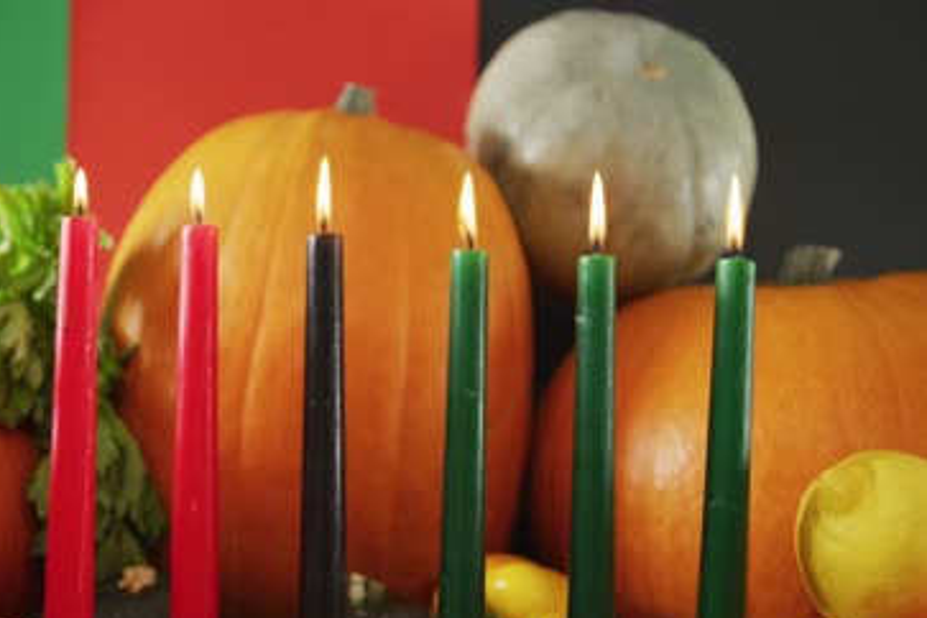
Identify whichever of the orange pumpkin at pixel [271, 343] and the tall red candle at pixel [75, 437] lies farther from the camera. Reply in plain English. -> It's the orange pumpkin.
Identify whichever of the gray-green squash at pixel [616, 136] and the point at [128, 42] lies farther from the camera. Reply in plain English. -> It's the point at [128, 42].
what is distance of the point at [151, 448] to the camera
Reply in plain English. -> The camera is 4.2 ft from the point at [151, 448].
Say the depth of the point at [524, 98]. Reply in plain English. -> The point at [524, 98] sits about 4.5 ft away.
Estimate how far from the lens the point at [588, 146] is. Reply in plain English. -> 4.4 ft.
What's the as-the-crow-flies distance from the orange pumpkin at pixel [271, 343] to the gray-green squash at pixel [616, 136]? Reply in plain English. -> Around 0.9 ft.
